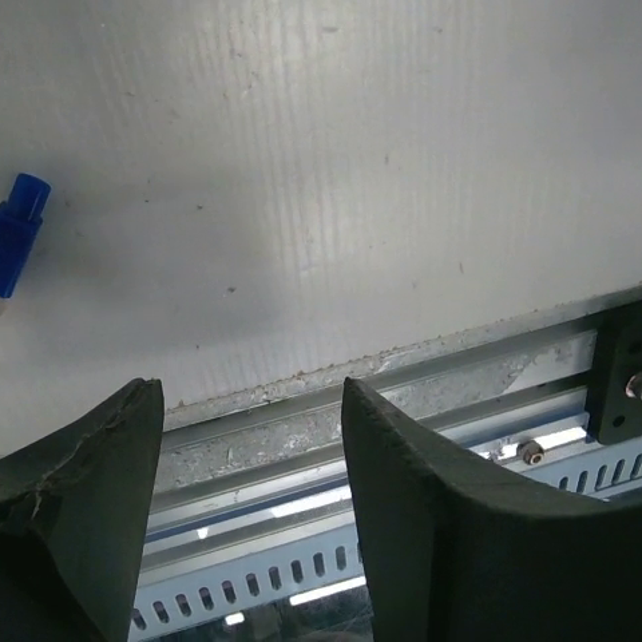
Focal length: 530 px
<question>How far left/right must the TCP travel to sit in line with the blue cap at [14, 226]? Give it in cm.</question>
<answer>Left by 6.4 centimeters.</answer>
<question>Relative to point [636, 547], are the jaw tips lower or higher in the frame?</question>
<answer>Higher.</answer>
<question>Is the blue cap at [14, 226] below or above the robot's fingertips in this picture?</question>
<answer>Above.</answer>
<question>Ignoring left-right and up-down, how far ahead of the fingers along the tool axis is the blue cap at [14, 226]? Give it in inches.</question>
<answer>1.1 inches.</answer>
